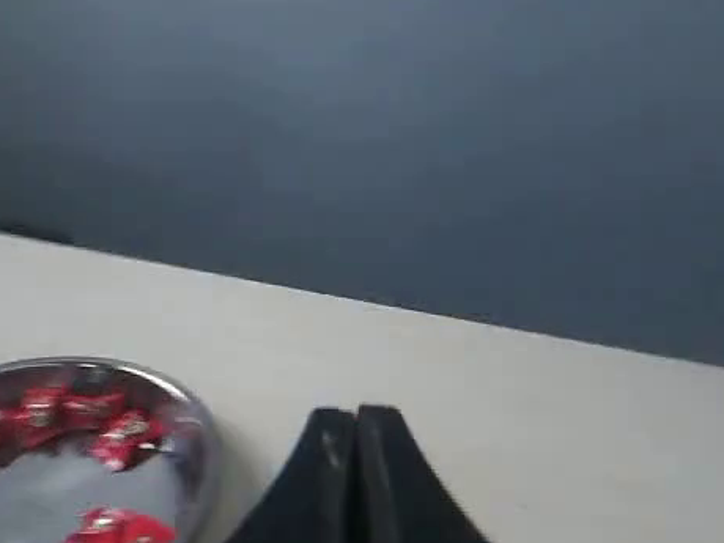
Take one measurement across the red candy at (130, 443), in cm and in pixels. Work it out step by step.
Actual size: about 3.0 cm
Edges: (110, 425), (143, 454)
Size in the image = sqrt((143 - 110)^2 + (454 - 425)^2) = 44 px
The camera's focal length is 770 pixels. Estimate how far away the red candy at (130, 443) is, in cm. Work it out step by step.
Distance = focal length * actual size / size in the image = 770 * 3.0 / 44 = 52.5 cm
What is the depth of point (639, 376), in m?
0.604
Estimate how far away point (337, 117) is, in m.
0.850
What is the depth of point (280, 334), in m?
0.631
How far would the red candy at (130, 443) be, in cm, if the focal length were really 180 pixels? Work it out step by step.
Distance = focal length * actual size / size in the image = 180 * 3.0 / 44 = 12.3 cm
